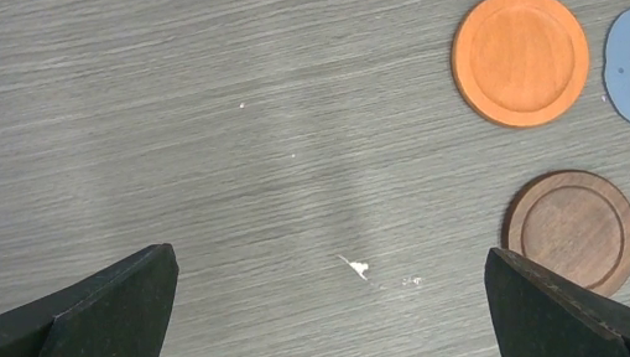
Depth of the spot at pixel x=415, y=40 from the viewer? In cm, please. 34.7 cm.
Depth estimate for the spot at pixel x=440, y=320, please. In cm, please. 34.1 cm.
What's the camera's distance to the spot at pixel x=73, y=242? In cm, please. 34.1 cm.
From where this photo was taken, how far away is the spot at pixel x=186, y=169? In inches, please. 13.5 in.
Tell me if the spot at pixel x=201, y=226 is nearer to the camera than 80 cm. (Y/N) Y.
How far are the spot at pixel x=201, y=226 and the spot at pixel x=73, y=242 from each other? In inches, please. 3.2 in.
